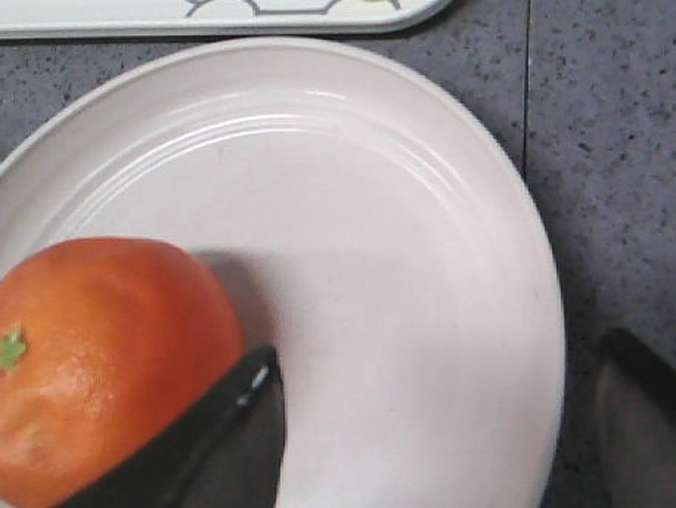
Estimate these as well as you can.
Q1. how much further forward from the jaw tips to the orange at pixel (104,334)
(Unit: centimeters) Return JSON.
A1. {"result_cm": 5.0}

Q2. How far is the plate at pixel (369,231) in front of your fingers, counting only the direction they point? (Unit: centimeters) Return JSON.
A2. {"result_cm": 11.0}

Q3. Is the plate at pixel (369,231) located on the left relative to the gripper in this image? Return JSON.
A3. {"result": true}

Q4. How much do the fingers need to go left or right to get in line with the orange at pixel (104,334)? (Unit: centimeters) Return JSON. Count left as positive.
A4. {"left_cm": 8.0}

